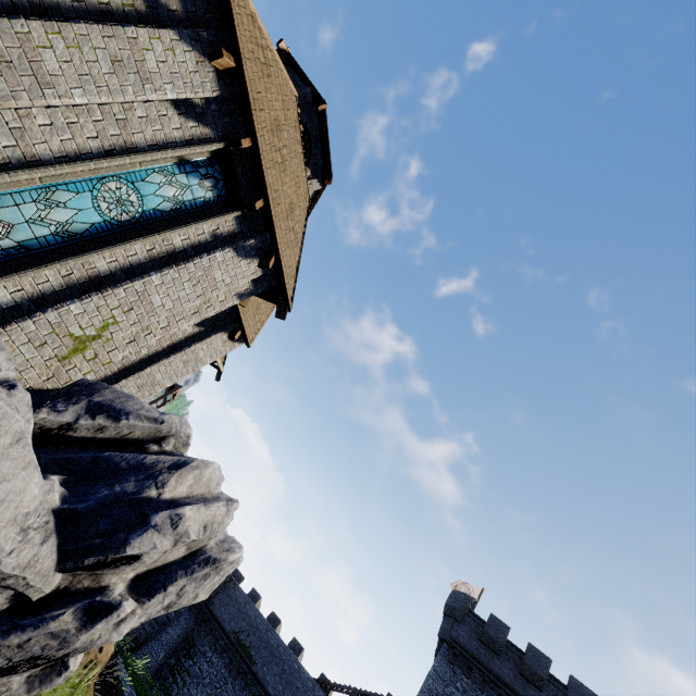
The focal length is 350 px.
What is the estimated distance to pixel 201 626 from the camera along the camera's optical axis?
2848cm

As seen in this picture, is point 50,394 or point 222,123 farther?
point 222,123

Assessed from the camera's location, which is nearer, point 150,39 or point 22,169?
point 22,169

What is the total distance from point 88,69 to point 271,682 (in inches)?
1358

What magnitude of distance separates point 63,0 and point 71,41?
0.56m

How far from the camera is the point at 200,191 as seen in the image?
7668mm

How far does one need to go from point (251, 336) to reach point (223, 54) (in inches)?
335

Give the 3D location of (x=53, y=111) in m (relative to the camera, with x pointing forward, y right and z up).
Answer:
(5.45, -4.60, 3.70)

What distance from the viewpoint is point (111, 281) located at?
679 cm

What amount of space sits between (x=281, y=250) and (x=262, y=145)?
7.87ft

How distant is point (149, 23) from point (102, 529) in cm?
870

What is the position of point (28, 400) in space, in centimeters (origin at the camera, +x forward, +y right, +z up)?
(543, -498, -82)

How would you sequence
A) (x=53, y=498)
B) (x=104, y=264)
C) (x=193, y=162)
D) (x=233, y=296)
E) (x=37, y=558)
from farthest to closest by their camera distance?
(x=233, y=296), (x=193, y=162), (x=104, y=264), (x=53, y=498), (x=37, y=558)

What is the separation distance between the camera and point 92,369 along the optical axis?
7047 millimetres

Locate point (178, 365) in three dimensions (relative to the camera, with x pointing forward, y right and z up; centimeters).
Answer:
(1146, -557, -59)

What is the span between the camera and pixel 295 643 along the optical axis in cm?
3017

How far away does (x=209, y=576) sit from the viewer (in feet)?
25.2

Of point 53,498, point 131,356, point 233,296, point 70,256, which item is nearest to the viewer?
point 53,498

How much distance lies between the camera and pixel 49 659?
5.93 meters

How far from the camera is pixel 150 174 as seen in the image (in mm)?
6852

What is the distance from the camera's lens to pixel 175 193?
730cm

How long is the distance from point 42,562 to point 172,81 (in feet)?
27.0
